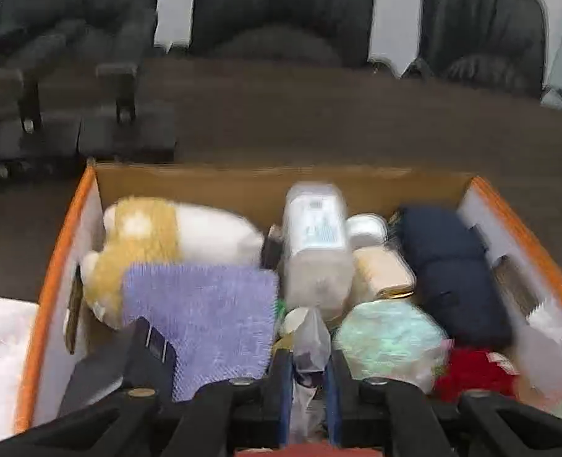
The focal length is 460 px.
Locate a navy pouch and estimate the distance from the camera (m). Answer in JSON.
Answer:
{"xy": [455, 282], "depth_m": 0.314}

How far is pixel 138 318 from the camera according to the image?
240 mm

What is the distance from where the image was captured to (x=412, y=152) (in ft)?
1.815

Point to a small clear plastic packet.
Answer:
(313, 347)

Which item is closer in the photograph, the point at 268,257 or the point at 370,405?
the point at 370,405

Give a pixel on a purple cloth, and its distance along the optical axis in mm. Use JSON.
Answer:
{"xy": [204, 320], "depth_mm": 260}

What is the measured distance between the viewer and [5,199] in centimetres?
40.5

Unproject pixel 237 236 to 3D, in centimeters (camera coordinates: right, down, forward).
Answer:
(-3.1, 0.6, 32.2)

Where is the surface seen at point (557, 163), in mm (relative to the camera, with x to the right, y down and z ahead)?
(413, -102, 600)

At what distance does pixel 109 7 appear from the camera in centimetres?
110.3

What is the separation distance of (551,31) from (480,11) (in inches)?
69.56

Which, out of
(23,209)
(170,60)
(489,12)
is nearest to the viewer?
(23,209)

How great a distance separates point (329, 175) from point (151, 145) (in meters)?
0.182

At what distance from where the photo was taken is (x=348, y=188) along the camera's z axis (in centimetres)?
37.1

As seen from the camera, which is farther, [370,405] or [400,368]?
[400,368]

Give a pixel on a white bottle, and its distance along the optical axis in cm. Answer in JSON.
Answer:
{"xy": [316, 242], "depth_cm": 29.6}

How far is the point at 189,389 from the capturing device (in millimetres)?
227

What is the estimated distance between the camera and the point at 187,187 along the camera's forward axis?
1.146 ft

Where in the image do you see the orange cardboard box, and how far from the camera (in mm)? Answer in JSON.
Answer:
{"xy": [49, 301], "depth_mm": 222}

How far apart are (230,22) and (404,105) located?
0.661 metres

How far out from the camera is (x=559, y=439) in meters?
0.069

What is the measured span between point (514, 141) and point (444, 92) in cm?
17.0

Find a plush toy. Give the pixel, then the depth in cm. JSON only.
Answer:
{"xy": [152, 233], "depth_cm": 30.2}
